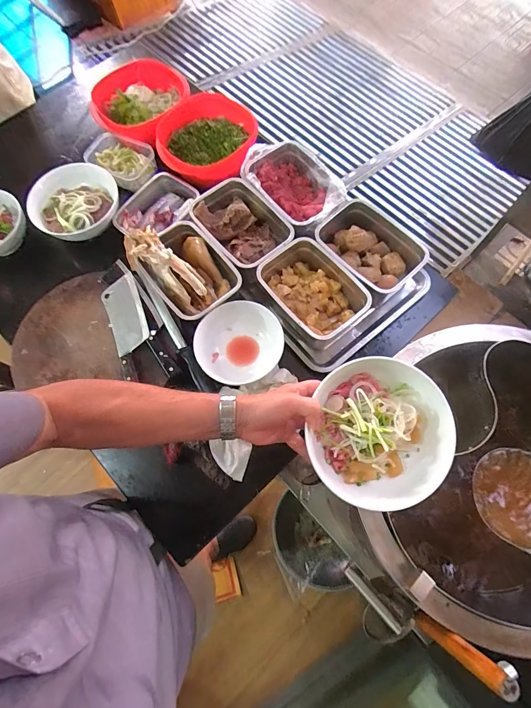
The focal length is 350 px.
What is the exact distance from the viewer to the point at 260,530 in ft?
4.055

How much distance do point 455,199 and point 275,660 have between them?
7.236 feet

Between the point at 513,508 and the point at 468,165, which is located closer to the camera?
the point at 513,508

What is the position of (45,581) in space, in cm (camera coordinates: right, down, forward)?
(-15.9, 16.5, 24.9)

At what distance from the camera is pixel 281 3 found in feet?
6.537

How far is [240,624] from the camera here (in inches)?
46.45

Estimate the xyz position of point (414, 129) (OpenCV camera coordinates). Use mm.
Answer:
(822, -1228, 1958)

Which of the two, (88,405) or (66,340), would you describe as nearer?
(88,405)

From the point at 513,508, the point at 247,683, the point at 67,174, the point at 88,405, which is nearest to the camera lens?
the point at 88,405

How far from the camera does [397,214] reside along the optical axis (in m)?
1.672

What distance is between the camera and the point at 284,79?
79.69 inches

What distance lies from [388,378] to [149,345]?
0.456 meters

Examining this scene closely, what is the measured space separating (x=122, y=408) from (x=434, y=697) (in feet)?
4.294

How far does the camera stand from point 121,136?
86.2 cm

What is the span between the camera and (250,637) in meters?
1.158

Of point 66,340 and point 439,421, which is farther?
point 66,340

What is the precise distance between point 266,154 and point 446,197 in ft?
4.802

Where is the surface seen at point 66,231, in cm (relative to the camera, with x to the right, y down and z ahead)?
(-42.0, -25.5, 77.5)

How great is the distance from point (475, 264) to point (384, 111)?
3.589ft

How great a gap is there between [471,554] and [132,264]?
0.887 meters

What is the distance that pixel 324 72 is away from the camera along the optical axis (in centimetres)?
201.9

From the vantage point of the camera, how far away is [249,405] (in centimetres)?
43.9

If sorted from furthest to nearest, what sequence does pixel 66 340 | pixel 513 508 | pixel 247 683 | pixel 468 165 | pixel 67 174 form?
pixel 468 165 → pixel 247 683 → pixel 67 174 → pixel 66 340 → pixel 513 508
